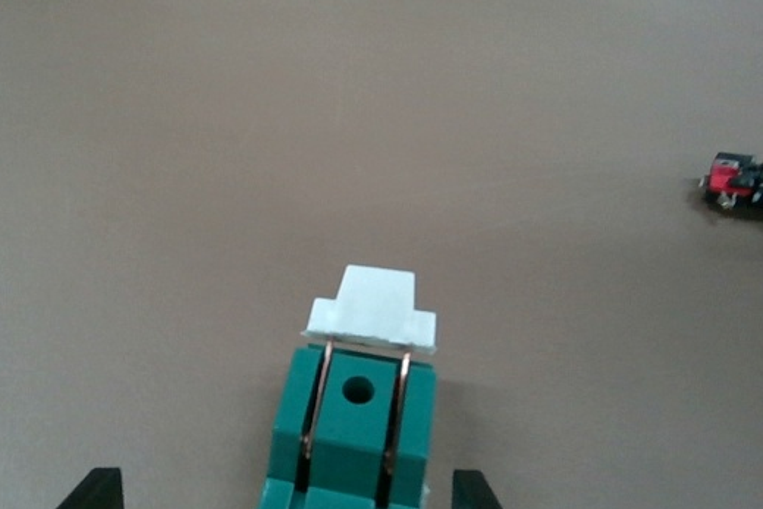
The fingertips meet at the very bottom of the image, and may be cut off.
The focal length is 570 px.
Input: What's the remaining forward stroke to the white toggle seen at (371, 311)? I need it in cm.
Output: Close to 0.9 centimetres.
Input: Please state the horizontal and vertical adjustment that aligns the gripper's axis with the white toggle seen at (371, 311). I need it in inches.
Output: You'd move 1.0 inches to the right and 2.2 inches up.
